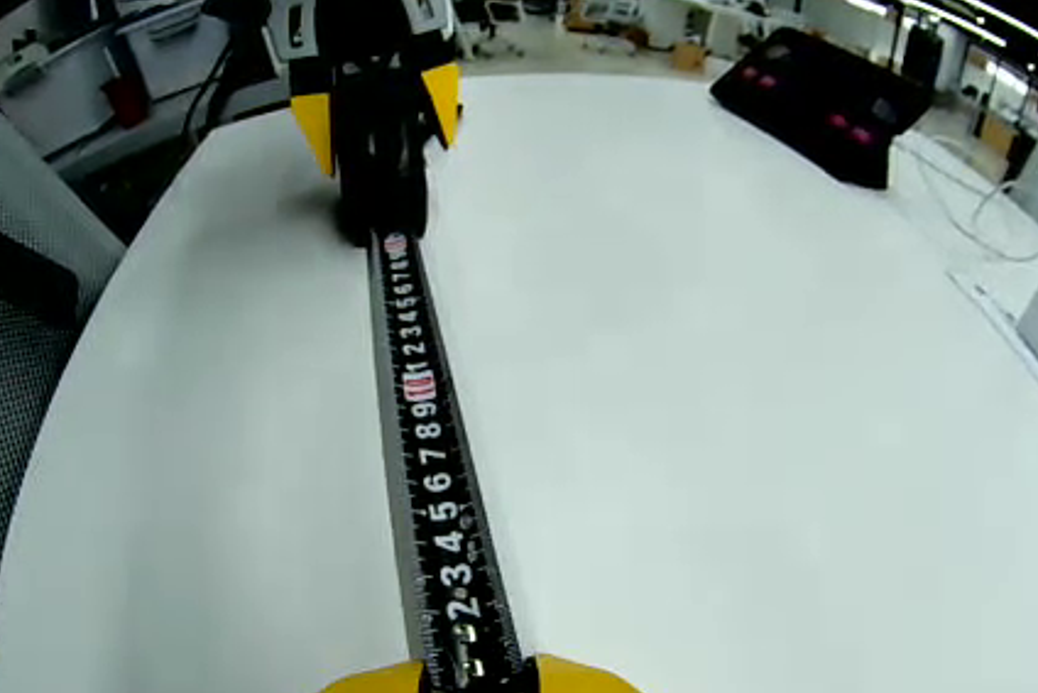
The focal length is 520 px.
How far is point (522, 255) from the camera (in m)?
0.241
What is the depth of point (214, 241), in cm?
28.5
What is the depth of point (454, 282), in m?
0.229
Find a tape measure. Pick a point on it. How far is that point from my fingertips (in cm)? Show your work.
Where the fingertips would meet: at (491, 643), depth ≈ 12.5 cm
Tape measure: at (468, 645), depth ≈ 11.8 cm
Ahead = object depth - fingertip depth = 11.8 - 12.5 = -0.7 cm
Right of the fingertips ≈ -0.6 cm
Down from the fingertips ≈ -0.3 cm
Straight-line distance = sqrt(ahead^2 + right^2 + down^2) = sqrt((-0.7)^2 + (-0.6)^2 + (-0.3)^2) = 1.0 cm
